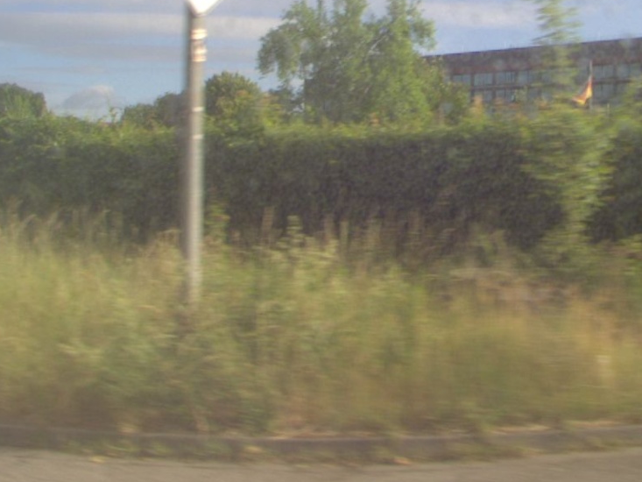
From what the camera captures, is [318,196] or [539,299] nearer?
[539,299]

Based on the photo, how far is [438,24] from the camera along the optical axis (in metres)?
17.9

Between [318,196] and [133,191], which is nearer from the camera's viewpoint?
[318,196]

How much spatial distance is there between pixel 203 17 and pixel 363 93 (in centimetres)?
1319

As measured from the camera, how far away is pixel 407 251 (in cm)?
1064

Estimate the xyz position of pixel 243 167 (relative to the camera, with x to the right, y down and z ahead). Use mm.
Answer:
(-1116, -1035, 12602)

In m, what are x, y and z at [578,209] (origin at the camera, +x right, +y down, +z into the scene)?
(2.14, -0.26, 7.01)

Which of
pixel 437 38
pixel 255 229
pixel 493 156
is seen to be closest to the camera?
pixel 493 156

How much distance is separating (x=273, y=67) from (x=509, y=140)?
7.82m

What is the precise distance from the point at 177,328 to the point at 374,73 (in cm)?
1140

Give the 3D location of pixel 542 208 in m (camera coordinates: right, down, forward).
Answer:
(2.70, -0.39, 10.35)

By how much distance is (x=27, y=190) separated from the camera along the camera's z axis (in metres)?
15.1

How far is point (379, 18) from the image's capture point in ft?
57.6

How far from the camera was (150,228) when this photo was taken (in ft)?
43.5

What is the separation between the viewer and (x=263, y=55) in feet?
56.7

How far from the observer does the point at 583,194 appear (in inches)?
268

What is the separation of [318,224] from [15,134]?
23.7 feet

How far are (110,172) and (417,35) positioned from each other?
720 cm

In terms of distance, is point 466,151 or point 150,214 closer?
point 466,151

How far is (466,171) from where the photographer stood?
406 inches

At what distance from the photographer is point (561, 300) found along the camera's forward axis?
719 cm

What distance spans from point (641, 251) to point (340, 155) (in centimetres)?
490

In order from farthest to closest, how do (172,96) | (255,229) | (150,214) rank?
(172,96), (150,214), (255,229)
